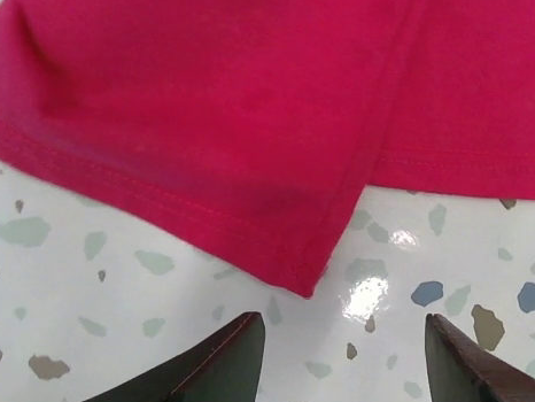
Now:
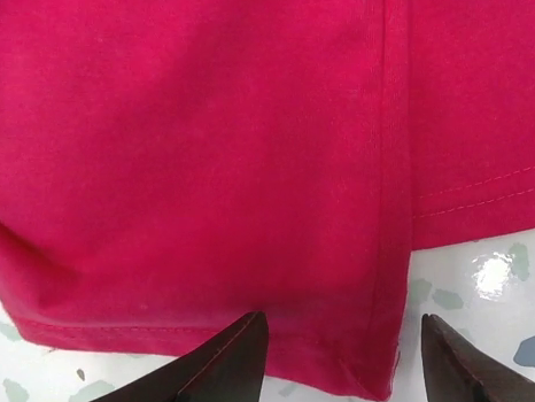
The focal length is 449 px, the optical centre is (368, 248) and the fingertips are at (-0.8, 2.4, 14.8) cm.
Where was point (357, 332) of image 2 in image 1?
[305, 235]
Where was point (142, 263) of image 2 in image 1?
[145, 116]
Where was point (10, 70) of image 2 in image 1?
out of view
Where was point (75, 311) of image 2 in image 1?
[66, 134]
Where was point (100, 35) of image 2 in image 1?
out of view
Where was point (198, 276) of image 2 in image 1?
[190, 144]
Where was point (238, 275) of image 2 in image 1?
[225, 155]
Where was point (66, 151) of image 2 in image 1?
out of view
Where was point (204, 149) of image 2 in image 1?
[235, 44]
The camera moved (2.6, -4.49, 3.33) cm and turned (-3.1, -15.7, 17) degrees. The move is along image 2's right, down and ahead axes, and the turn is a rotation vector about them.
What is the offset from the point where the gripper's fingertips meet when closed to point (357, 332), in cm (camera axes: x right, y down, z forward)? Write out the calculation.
In image 1: (305, 235)
Lens distortion: small
With the camera's turn undone = (305, 235) rotated by (3.1, 15.7, -17) degrees = (422, 212)
Disparity in y = 212 - 332 = -120 px
Pixels from centre = 212 - 248 = -36 px
Depth = (focal length * move down - pixels from centre * move ahead) / disparity = (449 * (-4.49) - (-36) * 3.33) / (-120) = (-2016.01 - (-119.88)) / (-120) = -1896.13 / (-120) = 15.8 cm
Right of the camera = (x - centre x) * depth / focal length = (357 - 368) * 15.8 / 449 = -0.4 cm
Down from the camera = (y - centre y) * depth / focal length = (332 - 248) * 15.8 / 449 = 3.0 cm
From the fingertips = (right, down, depth) - fingertips = (-0.4, 3.0, 15.8) - (-0.8, 2.4, 14.8) = (0.4, 0.6, 1.0) cm
Between the fingers? maybe
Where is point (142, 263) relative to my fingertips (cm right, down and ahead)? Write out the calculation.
In image 1: (145, 116)
Lens distortion: small
With the camera's turn undone = (145, 116) rotated by (3.1, 15.7, -17) degrees = (251, 152)
Disparity in y = 152 - 263 = -111 px
Pixels from centre = 152 - 248 = -96 px
Depth = (focal length * move down - pixels from centre * move ahead) / disparity = (449 * (-4.49) - (-96) * 3.33) / (-111) = (-2016.01 - (-319.68)) / (-111) = -1696.33 / (-111) = 15.3 cm
Right of the camera = (x - centre x) * depth / focal length = (142 - 368) * 15.3 / 449 = -7.7 cm
Down from the camera = (y - centre y) * depth / focal length = (263 - 248) * 15.3 / 449 = 0.5 cm
From the fingertips = (right, down, depth) - fingertips = (-7.7, 0.5, 15.3) - (-0.8, 2.4, 14.8) = (-6.9, -1.9, 0.5) cm
Between the fingers? no
